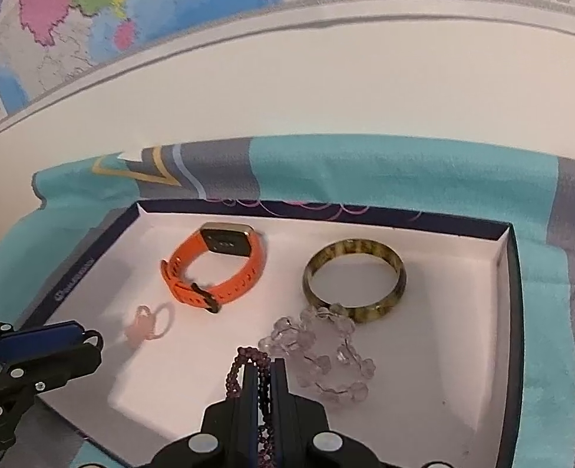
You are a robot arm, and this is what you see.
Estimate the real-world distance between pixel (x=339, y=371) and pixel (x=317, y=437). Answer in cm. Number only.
9.8
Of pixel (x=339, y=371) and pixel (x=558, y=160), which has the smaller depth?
pixel (x=339, y=371)
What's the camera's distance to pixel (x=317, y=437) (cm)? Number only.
7.4
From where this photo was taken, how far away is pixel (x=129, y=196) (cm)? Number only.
41.6
